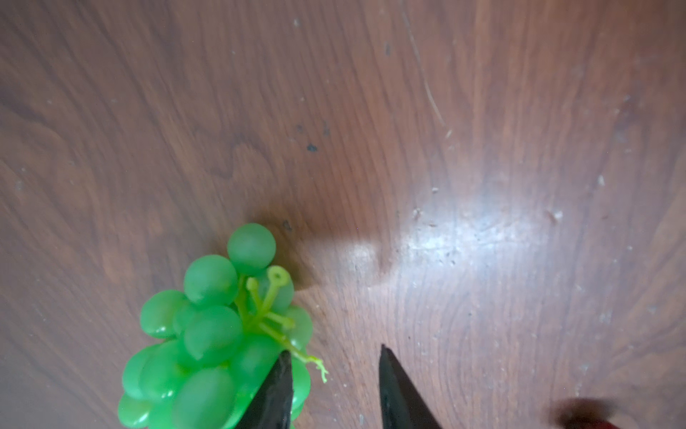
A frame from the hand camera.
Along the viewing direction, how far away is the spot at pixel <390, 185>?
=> roughly 99 millimetres
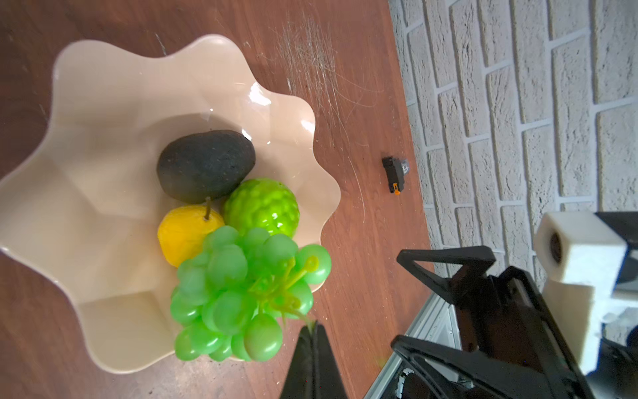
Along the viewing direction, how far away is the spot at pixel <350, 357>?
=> roughly 388 millimetres
